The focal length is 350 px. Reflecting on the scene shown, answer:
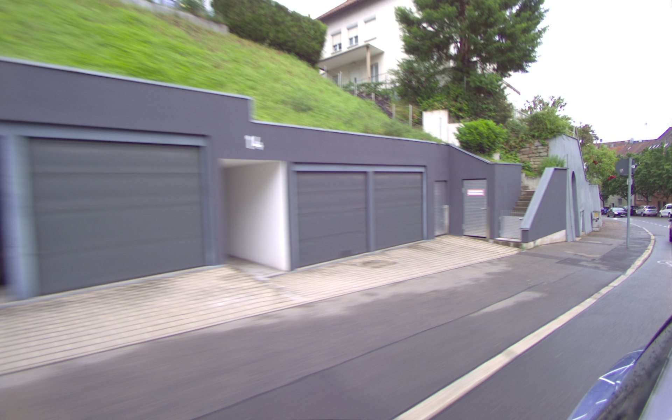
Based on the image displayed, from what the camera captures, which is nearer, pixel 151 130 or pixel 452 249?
pixel 151 130

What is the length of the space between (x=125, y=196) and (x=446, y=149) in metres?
10.2

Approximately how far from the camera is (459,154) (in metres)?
12.3

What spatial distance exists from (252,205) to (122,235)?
139 inches

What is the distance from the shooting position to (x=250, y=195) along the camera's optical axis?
9.07 m

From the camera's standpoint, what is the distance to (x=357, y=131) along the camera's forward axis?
9.33 m

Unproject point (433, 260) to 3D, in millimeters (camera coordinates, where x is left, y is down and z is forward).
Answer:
(-2491, 1270, 8469)

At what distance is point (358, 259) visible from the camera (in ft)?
28.4

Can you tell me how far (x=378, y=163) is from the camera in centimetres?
1004

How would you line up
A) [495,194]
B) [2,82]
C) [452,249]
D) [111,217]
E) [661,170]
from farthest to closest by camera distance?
[661,170], [495,194], [452,249], [111,217], [2,82]

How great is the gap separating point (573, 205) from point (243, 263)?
1328 centimetres

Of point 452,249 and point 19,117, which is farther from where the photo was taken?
point 452,249

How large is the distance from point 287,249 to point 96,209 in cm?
375

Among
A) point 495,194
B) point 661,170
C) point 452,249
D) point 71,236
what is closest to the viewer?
point 71,236

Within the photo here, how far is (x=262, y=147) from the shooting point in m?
7.43

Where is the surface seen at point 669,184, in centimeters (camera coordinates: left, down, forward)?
(-5115, -305, 5254)

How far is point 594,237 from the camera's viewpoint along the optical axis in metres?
15.1

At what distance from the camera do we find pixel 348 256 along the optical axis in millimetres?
9240

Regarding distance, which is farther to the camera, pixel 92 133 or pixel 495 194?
pixel 495 194

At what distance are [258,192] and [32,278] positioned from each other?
15.4ft

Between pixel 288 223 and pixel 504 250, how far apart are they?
659cm

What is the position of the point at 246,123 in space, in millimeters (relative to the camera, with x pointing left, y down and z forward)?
(1739, -1646, 7152)

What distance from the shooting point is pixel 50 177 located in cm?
516
